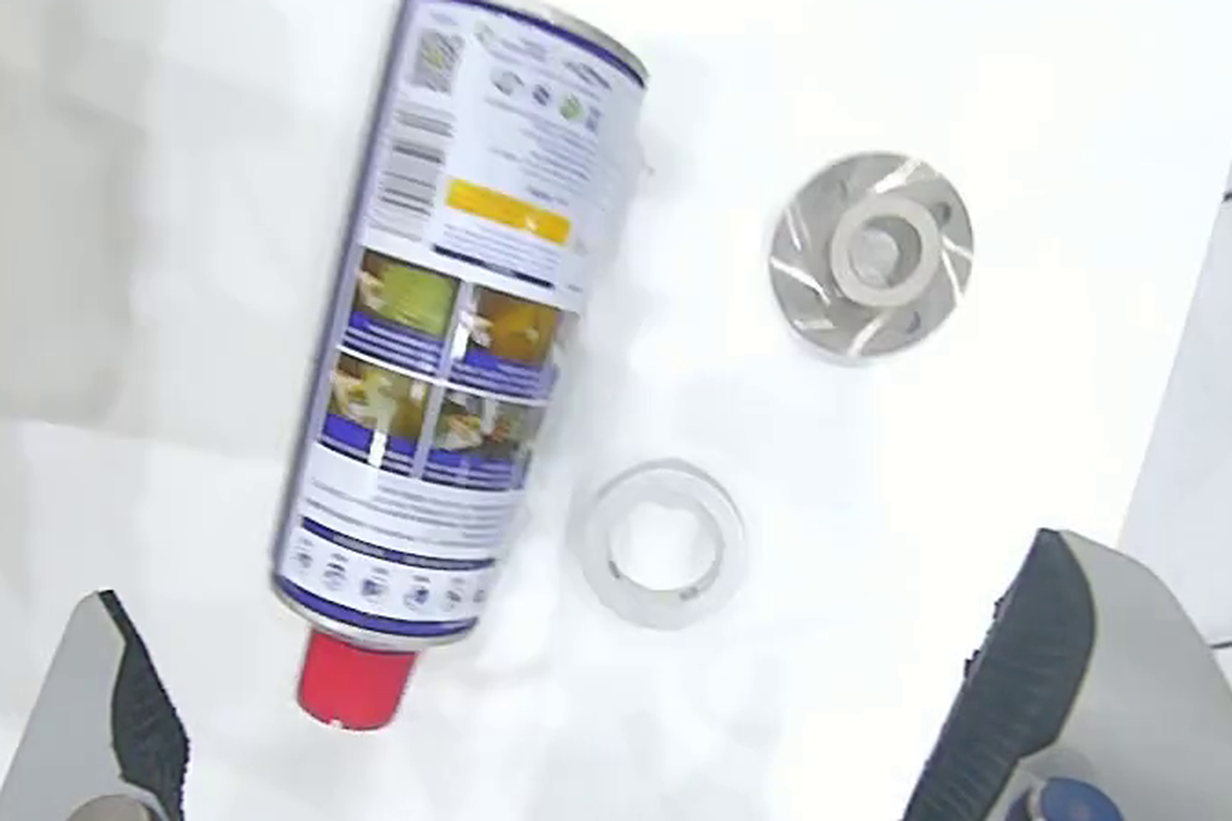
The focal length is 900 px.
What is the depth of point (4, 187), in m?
0.289
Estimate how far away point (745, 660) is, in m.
0.299
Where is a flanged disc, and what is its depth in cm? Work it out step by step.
Position in the image: (873, 255)
Endpoints: (799, 336), (943, 176)
Apparent span = √((943 - 799)² + (336 - 176)²) = 215 px
Actual span ≈ 6.4 cm
Distance from the camera = focal length × actual span / apparent span = 900 × 6.4 / 215 = 26.8 cm
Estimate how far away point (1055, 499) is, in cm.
28.1
